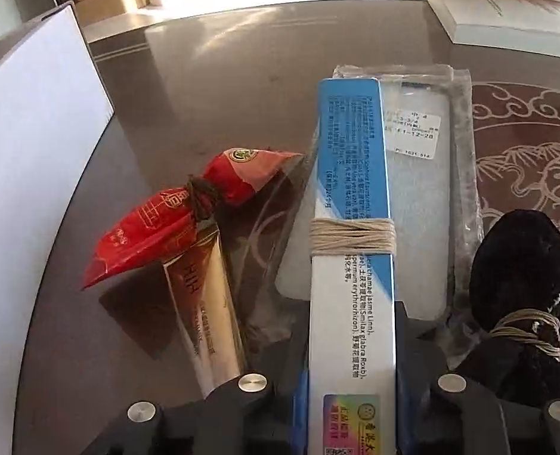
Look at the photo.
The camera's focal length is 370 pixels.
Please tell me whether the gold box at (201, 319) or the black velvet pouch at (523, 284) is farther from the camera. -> the gold box
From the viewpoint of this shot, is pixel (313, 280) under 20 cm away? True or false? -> true
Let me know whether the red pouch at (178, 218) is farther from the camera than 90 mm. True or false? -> true
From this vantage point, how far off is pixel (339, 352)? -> about 8.9 cm
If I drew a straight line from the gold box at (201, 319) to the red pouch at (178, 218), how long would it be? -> about 4.6 cm
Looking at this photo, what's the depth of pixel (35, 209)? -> about 18.1 cm
